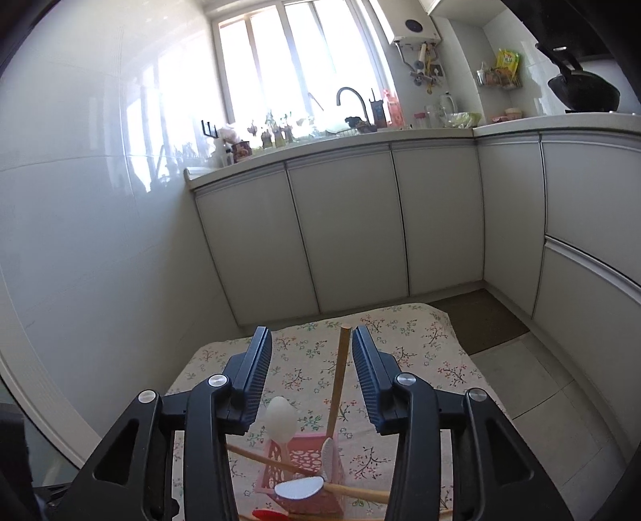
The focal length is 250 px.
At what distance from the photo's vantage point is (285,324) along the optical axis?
1118 millimetres

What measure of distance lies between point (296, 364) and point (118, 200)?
0.63 m

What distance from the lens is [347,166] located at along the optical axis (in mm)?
851

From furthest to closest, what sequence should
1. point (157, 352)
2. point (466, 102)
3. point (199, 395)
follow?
point (466, 102) → point (157, 352) → point (199, 395)

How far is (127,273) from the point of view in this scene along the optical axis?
20.40 inches

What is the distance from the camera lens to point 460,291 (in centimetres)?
104.8

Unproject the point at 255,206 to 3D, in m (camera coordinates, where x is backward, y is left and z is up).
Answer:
(-0.921, 0.224, 0.251)

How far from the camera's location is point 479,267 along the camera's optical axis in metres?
0.97

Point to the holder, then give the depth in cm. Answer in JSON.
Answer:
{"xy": [304, 460], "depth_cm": 21.6}

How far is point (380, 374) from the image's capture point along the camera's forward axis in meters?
0.08

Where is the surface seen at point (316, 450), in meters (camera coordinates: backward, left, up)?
(-0.221, -0.004, -0.199)

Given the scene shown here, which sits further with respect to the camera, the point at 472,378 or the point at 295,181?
the point at 295,181

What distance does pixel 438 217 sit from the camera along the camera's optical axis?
0.90 m

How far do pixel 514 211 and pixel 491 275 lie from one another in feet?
1.17

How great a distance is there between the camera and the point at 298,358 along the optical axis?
0.48 metres

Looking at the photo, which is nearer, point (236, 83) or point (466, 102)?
point (466, 102)

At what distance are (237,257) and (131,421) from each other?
99.1cm

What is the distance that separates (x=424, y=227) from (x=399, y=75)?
3.461 ft
